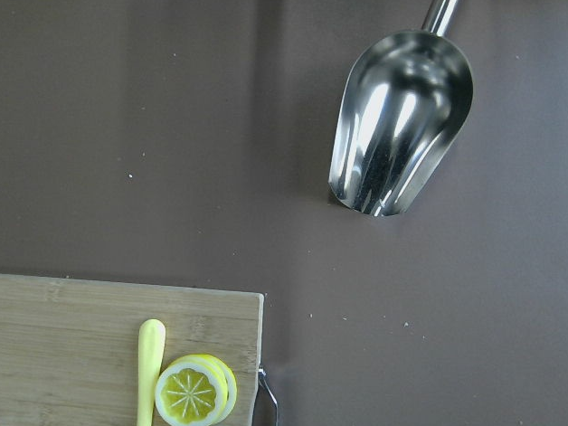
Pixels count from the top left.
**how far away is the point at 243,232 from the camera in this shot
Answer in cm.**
about 37.4 centimeters

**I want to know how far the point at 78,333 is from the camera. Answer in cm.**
about 36.8 centimeters

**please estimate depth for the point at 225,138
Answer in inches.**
about 14.9 inches

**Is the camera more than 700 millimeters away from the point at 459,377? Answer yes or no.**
no

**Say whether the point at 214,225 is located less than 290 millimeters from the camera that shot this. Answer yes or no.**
no

